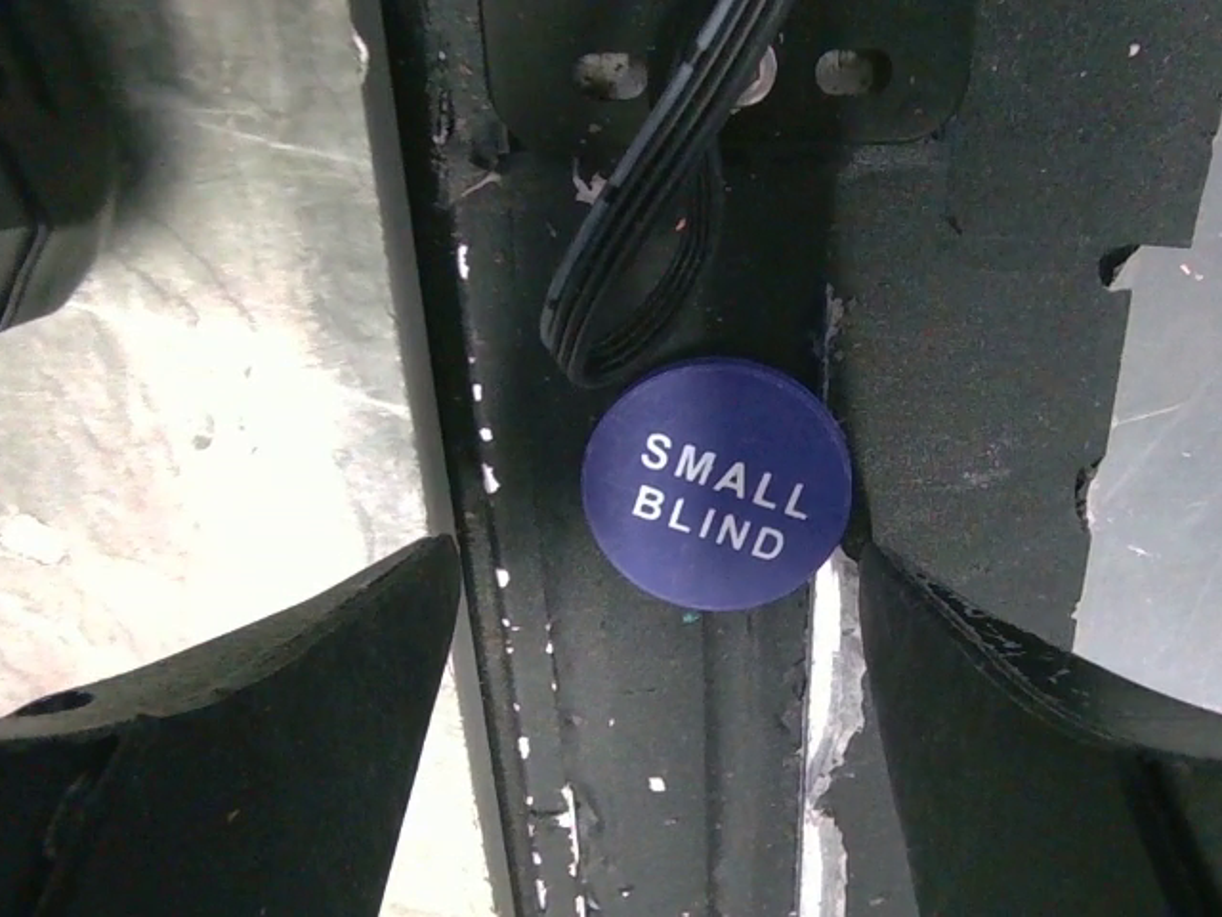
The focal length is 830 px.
<question>What is the depth value of the blue disc at column 716, row 486?
Options: 3.2 inches | 10.1 inches | 5.7 inches</question>
<answer>5.7 inches</answer>
<question>I need the width of the blue disc at column 716, row 486.
Options: 1.8 inches | 15.8 inches | 7.7 inches | 3.8 inches</question>
<answer>1.8 inches</answer>
